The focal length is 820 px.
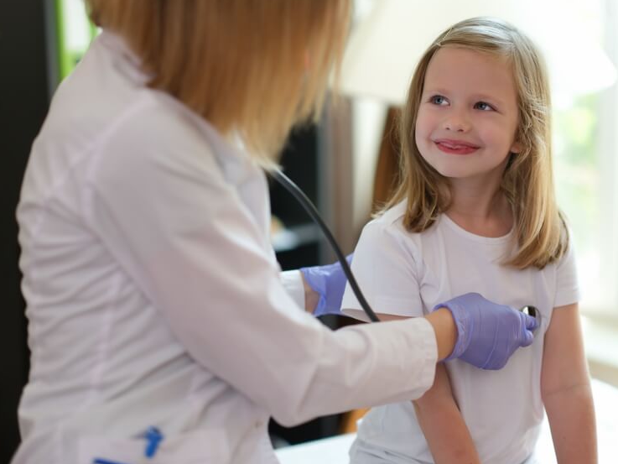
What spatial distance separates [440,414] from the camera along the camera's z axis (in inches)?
49.0

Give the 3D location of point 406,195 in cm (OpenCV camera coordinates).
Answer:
(16, -6, 136)

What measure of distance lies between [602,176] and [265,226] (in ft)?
5.98

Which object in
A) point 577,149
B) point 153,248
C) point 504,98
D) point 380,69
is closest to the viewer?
point 153,248

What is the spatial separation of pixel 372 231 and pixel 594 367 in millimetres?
1306

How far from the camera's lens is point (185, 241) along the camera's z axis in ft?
2.95

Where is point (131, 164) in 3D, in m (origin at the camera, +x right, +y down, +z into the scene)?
(-0.19, -0.07, 0.89)

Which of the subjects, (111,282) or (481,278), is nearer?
(111,282)

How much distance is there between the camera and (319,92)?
975 millimetres

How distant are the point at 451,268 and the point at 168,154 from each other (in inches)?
22.1

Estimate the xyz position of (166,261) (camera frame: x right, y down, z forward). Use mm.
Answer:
(-155, 32, 901)

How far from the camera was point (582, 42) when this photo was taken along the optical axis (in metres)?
1.92

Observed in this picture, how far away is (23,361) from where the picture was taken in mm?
2258

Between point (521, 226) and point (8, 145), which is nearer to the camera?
point (521, 226)

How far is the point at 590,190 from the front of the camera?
106 inches

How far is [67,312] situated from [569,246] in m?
0.81

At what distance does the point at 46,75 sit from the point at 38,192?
1180mm

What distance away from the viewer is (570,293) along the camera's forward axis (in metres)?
1.33

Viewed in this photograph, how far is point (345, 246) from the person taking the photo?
2771 mm

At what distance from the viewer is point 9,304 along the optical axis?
229cm

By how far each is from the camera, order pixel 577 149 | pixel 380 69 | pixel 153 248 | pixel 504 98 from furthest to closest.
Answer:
pixel 577 149 > pixel 380 69 > pixel 504 98 > pixel 153 248

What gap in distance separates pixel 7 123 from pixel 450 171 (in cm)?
137

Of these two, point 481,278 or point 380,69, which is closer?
point 481,278
